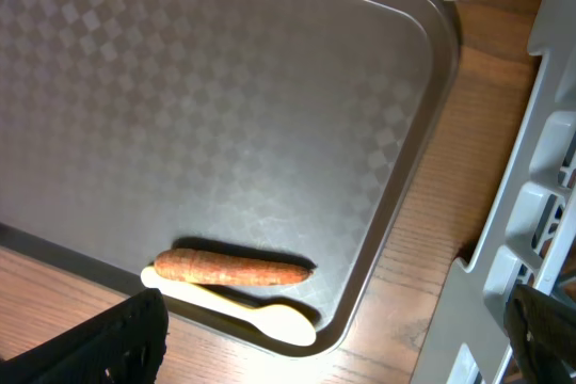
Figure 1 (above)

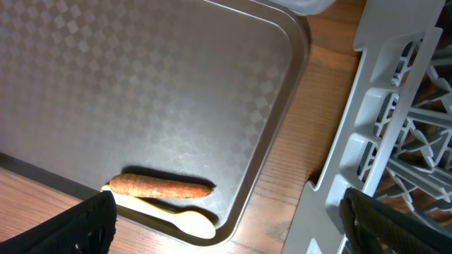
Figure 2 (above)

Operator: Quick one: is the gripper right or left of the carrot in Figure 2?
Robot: Right.
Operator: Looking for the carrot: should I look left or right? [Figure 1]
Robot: Left.
